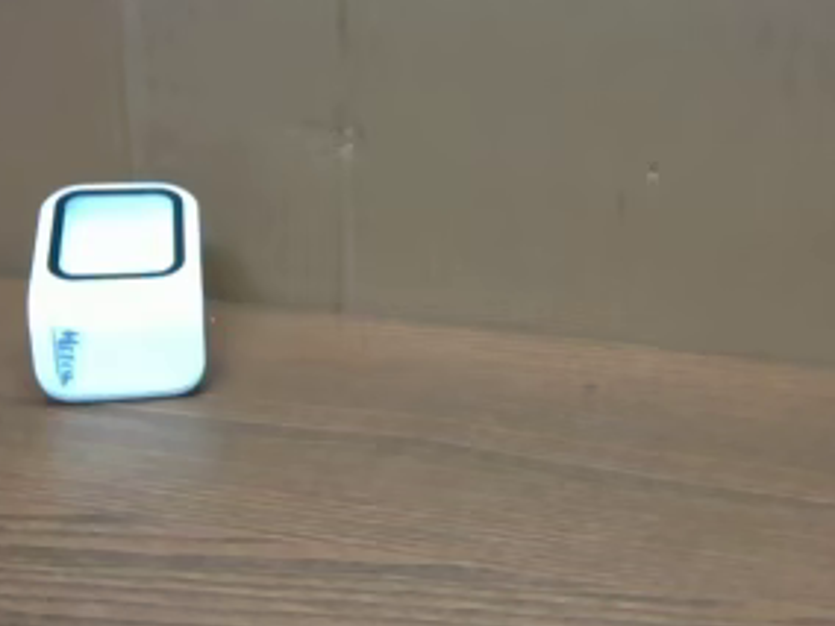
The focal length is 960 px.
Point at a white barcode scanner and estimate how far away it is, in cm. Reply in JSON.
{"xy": [113, 289], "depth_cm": 50.8}
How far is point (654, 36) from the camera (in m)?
0.545
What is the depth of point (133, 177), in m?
0.641
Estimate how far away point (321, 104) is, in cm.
59.6
